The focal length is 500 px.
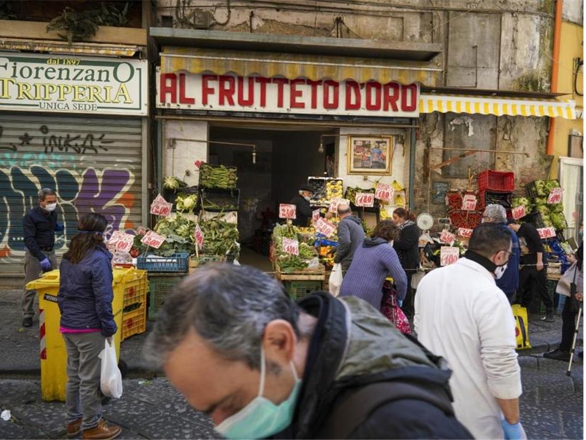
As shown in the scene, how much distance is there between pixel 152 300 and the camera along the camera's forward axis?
7.45 m

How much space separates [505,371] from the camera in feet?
8.72

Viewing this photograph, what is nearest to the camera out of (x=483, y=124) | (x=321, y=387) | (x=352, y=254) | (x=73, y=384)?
(x=321, y=387)

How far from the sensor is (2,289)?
957 cm

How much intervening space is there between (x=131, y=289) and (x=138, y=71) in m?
4.94

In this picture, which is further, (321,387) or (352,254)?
(352,254)

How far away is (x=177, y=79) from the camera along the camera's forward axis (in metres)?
9.70

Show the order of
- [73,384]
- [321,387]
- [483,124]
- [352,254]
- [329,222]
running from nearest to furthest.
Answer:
[321,387]
[73,384]
[352,254]
[329,222]
[483,124]

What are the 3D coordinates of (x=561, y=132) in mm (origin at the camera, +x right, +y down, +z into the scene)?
(6354, -2075, 11768)

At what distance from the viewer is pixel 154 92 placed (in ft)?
32.9

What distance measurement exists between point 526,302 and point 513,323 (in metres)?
7.07

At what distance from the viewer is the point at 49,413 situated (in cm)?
485

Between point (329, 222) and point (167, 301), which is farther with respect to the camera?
point (329, 222)

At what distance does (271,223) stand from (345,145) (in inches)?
159

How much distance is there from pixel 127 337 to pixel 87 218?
3.00 metres

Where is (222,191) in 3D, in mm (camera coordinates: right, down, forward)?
(-1402, -557, 9836)

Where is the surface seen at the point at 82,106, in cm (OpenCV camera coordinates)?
(-410, -220, 963)

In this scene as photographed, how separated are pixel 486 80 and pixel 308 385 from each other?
37.9 feet

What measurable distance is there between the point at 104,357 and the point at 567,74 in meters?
12.0

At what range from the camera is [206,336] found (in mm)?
1220

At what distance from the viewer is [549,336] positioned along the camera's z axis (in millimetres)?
7638

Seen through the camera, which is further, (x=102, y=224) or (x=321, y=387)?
(x=102, y=224)

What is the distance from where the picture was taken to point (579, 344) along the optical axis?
7.31m
